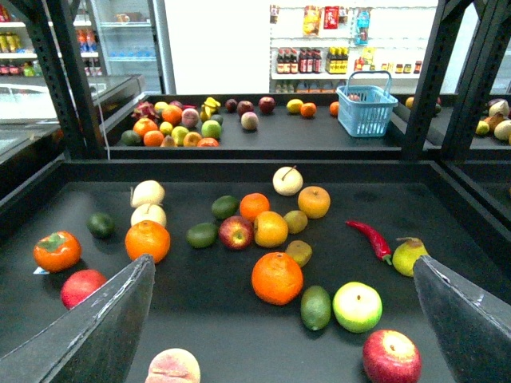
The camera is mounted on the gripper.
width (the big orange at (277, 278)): 9.5 centimetres
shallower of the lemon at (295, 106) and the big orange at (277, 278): the big orange
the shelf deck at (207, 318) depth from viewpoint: 59.4 centimetres
